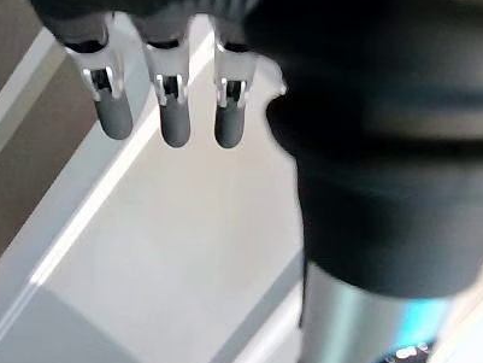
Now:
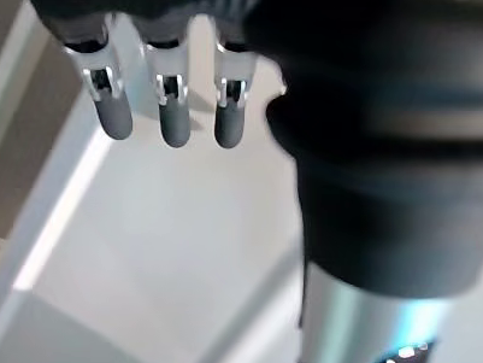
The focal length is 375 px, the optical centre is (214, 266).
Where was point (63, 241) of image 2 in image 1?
[12, 337]
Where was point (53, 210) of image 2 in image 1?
[7, 309]
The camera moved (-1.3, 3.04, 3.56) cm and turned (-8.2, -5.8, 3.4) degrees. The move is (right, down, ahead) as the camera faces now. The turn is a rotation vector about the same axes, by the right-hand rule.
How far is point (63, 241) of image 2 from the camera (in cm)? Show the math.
In image 1: (12, 337)
Lens distortion: small
Without the rotation = (12, 337) rotated by (8.2, 5.8, -3.4) degrees = (64, 290)
Parallax in y = 290 - 241 = 49 px
Pixels from centre = 290 - 266 = 24 px
Depth = (focal length * move down - pixels from centre * move ahead) / parallax = (375 * 3.04 - 24 * 3.56) / 49 = (1140 - 85.44) / 49 = 1054.56 / 49 = 21.5 cm
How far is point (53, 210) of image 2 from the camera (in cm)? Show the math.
In image 1: (7, 309)
Lens distortion: small
Without the rotation = (7, 309) rotated by (8.2, 5.8, -3.4) degrees = (57, 265)
Parallax in y = 265 - 210 = 55 px
Pixels from centre = 265 - 266 = -1 px
Depth = (focal length * move down - pixels from centre * move ahead) / parallax = (375 * 3.04 - (-1) * 3.56) / 55 = (1140 - (-3.56)) / 55 = 1143.56 / 55 = 20.8 cm
